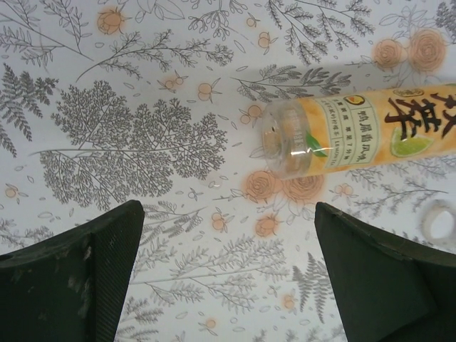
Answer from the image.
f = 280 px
- the yellow bottle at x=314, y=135 left-right offset relative to the gripper: Right: 2.4 inches
- forward reach from fingertips to the yellow bottle: 2.5 inches
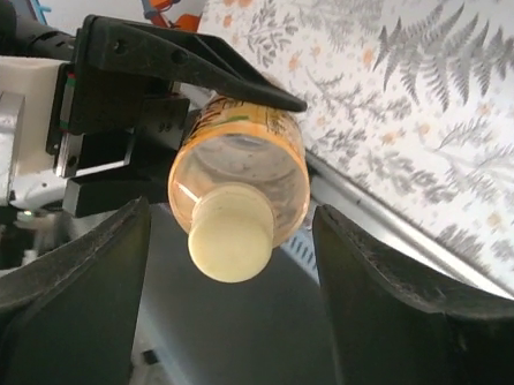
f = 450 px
- the bottle left-right offset relative to the gripper: Right: 0.1 inches
- forward reach from fingertips to the bottle: 0.9 inches
